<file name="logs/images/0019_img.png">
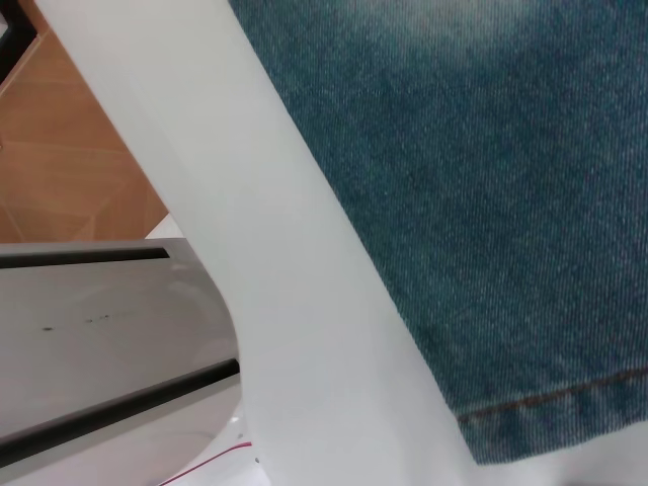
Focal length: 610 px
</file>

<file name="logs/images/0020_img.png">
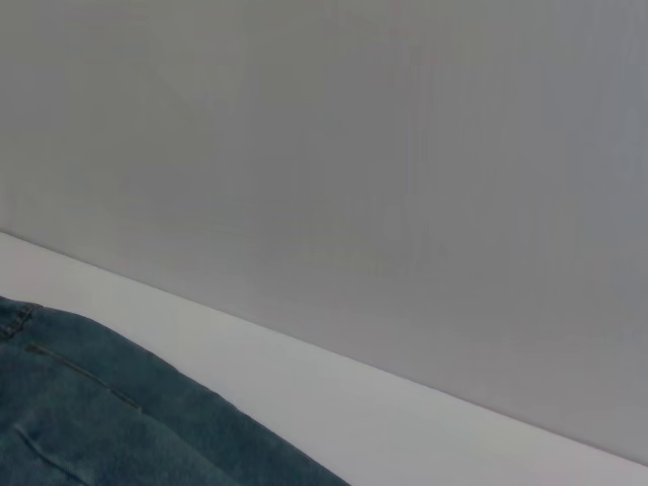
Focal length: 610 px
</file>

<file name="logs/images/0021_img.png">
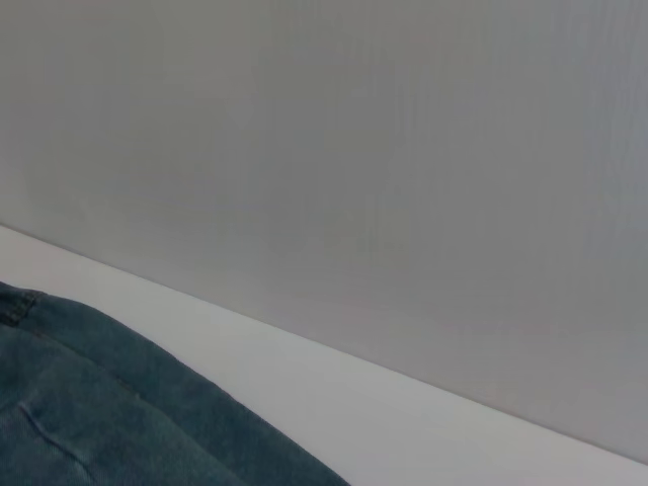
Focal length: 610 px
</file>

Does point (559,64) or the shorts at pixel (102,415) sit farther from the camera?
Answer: shorts at pixel (102,415)
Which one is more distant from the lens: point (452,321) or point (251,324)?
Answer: point (251,324)
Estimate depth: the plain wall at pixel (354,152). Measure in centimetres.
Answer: 38.4
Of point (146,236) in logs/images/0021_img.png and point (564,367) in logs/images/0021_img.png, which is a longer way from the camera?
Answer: point (146,236) in logs/images/0021_img.png
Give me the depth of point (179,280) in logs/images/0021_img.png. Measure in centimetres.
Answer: 52.7
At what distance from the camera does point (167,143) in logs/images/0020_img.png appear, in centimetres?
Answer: 45.9
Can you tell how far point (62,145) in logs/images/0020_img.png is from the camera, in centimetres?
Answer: 52.4
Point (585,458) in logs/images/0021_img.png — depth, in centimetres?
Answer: 36.1
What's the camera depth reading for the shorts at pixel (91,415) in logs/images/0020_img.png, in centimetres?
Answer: 36.9
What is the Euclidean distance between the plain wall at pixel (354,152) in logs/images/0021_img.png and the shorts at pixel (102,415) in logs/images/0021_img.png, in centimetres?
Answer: 21.8
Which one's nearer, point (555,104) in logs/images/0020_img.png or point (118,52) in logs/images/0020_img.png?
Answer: point (555,104) in logs/images/0020_img.png
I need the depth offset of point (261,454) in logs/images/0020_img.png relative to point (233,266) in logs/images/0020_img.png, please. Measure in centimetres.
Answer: -12.6
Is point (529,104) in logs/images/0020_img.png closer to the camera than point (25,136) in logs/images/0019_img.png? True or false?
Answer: true
